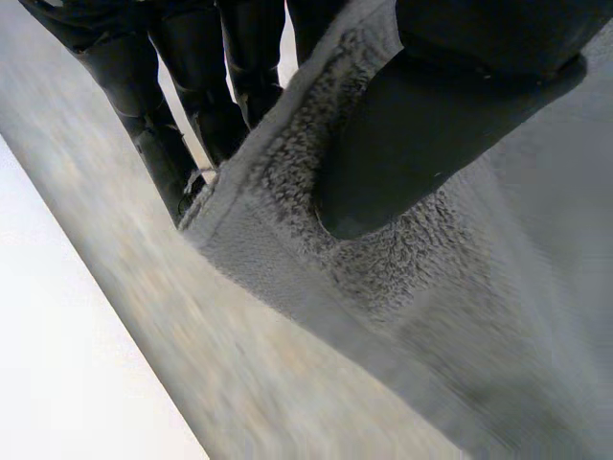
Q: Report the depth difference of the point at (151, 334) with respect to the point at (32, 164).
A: -0.089 m.
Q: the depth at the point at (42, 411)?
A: 0.515 m.
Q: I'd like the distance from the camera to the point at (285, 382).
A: 0.534 m.
